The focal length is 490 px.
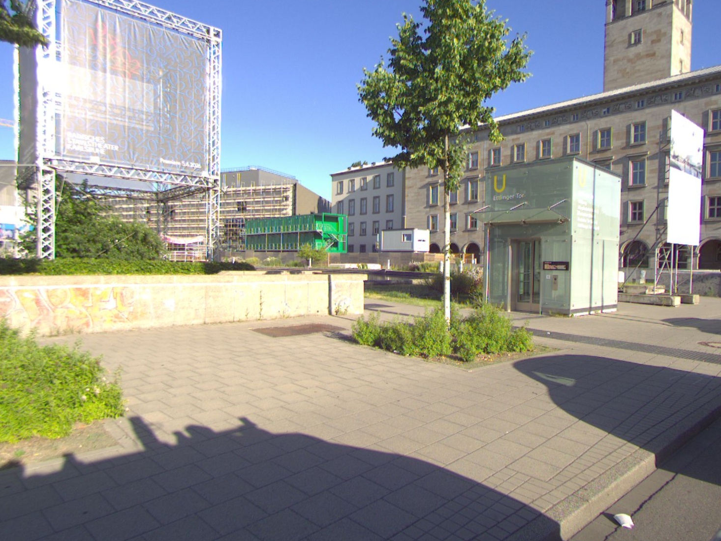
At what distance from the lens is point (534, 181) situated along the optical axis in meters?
14.1

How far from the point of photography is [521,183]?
1436cm

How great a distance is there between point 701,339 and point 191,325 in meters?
9.74

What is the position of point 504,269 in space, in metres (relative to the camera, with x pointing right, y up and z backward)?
(4.36, 0.04, -14.83)

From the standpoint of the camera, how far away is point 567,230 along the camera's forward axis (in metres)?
13.4

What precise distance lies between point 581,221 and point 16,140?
18464mm

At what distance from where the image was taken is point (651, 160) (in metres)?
52.1

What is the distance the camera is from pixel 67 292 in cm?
789

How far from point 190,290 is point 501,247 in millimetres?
9480

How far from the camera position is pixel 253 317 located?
10.2m

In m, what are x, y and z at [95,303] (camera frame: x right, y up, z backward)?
(-4.43, -0.53, -8.16)

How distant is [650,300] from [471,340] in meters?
14.3

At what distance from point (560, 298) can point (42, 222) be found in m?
14.4

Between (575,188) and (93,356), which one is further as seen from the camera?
(575,188)

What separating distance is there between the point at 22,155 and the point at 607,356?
17973 mm

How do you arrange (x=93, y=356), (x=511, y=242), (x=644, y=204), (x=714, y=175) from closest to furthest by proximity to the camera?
(x=93, y=356), (x=511, y=242), (x=714, y=175), (x=644, y=204)

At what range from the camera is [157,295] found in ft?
28.9

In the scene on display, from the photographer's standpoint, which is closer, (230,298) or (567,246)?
(230,298)

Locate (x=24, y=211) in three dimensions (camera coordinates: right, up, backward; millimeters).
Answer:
(-10213, 1710, -14819)

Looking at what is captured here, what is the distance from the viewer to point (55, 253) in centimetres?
1495

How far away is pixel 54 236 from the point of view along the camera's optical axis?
44.1ft

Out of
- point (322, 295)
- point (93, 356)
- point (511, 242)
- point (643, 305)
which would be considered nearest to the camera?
point (93, 356)

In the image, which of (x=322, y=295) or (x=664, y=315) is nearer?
(x=322, y=295)
